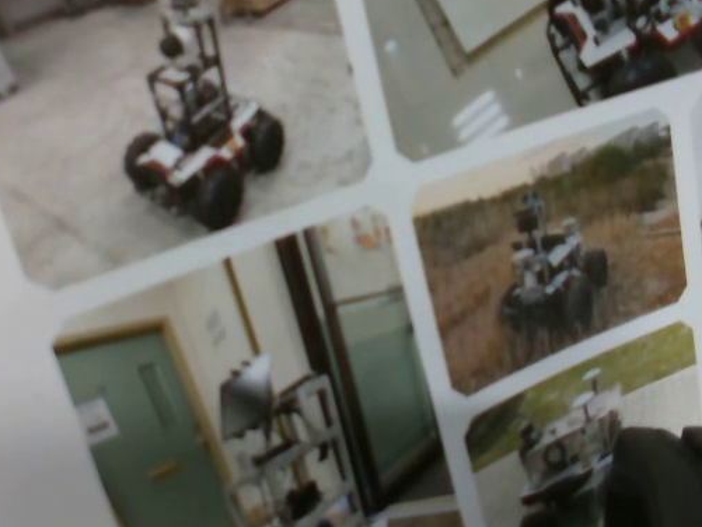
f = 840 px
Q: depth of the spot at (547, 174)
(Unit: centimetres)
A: Looks like 11.1 centimetres.
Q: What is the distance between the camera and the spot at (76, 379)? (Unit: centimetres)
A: Approximately 8.8 centimetres.
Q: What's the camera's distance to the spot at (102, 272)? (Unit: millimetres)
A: About 89 millimetres from the camera.
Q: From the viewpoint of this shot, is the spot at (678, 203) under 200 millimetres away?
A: Yes
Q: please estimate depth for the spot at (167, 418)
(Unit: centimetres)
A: Maybe 9.3 centimetres.
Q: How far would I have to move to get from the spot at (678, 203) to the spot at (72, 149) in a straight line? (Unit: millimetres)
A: Around 82 millimetres, point to point.
